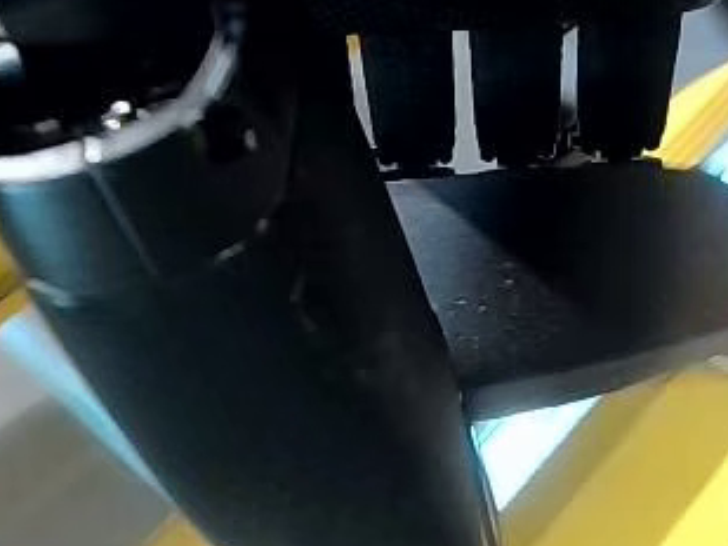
Along the viewing direction, how far away is the surface at [437, 457]?

That's 70mm.

How much larger is the depth of the surface at [467, 41] than that of the surface at [232, 460]?

57mm more distance.

the surface at [448, 38] or the surface at [203, 474] nearer to camera

the surface at [203, 474]

